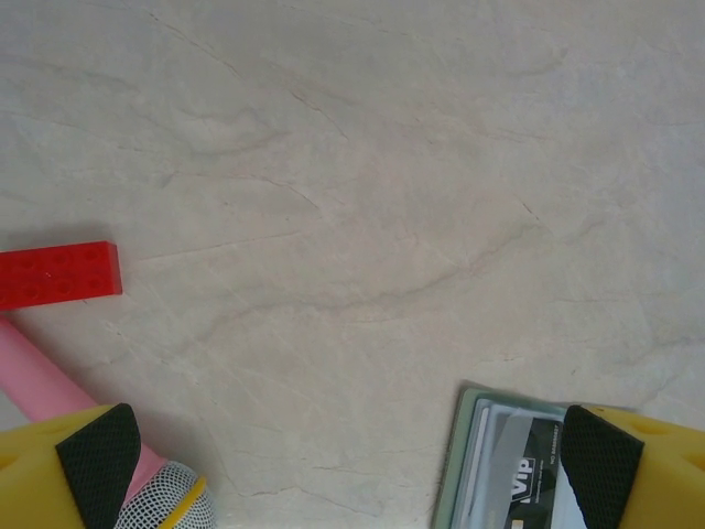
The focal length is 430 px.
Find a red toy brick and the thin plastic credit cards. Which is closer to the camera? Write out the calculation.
Red toy brick: at (56, 274), depth: about 23.9 cm
Thin plastic credit cards: at (529, 468), depth: about 30.0 cm
Depths: 23.9 < 30.0
Closer: red toy brick
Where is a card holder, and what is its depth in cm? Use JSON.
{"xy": [484, 485], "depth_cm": 29.4}
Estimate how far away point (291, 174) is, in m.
0.292
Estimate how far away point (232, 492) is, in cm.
26.9
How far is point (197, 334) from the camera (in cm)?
27.2
